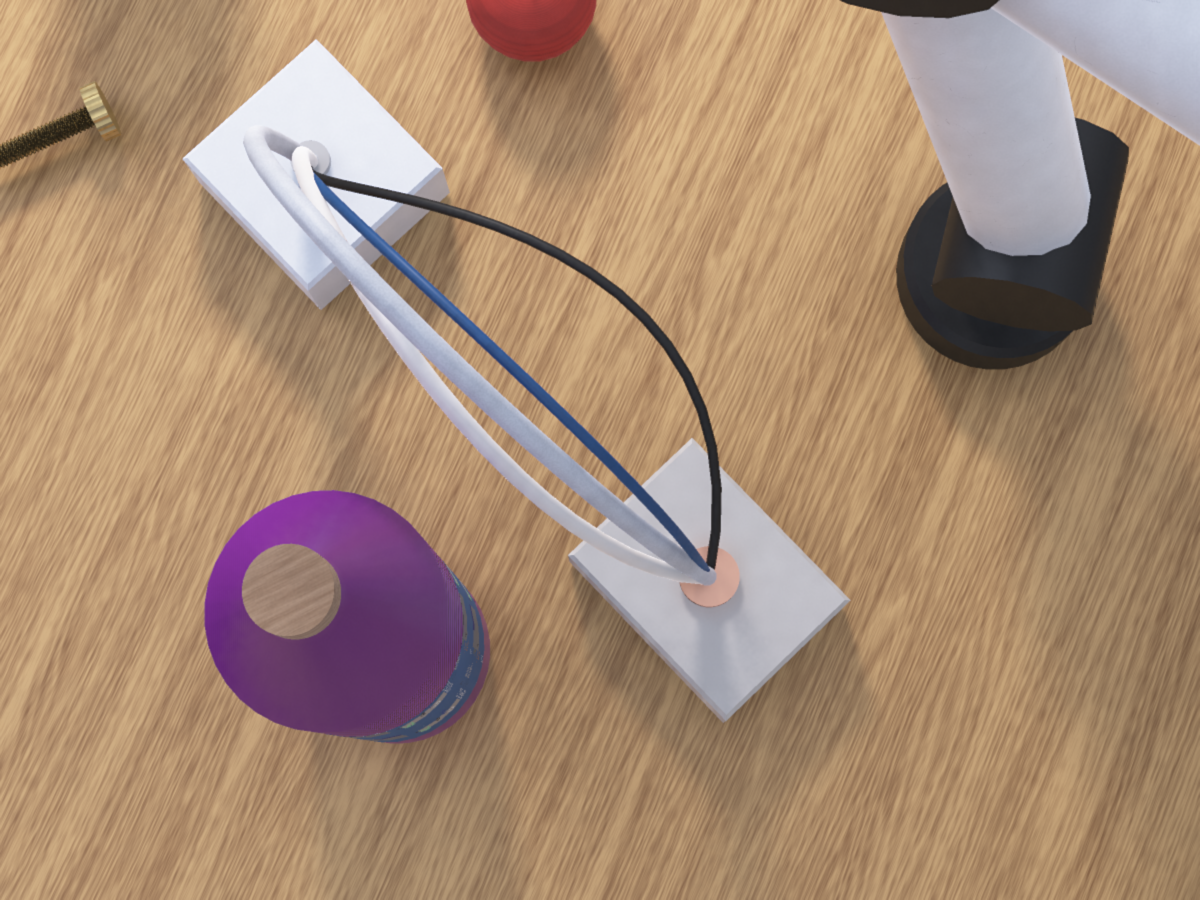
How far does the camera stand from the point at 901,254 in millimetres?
956

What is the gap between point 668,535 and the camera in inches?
36.33

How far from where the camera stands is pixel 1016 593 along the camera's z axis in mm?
949

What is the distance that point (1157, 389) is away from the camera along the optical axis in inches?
37.95

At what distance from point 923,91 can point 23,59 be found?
512 mm

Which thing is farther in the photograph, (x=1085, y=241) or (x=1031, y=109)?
(x=1085, y=241)

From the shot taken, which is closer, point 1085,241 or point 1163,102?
point 1163,102

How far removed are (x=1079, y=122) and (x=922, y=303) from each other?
12.6cm

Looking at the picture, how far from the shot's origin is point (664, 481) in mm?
927

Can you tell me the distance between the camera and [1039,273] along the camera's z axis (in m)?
0.837

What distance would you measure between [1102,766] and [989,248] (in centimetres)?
26.2

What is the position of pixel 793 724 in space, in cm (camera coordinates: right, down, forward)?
(9.2, 13.0, 94.0)

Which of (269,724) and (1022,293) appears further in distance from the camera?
(269,724)

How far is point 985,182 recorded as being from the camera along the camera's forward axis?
0.759 metres

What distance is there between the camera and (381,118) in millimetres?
947

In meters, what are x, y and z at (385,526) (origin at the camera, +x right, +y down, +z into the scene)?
(-0.077, 0.027, 0.711)

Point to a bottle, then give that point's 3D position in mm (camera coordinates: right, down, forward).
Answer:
(344,622), at (-86, 58, 667)

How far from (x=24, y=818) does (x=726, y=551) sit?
13.98 inches
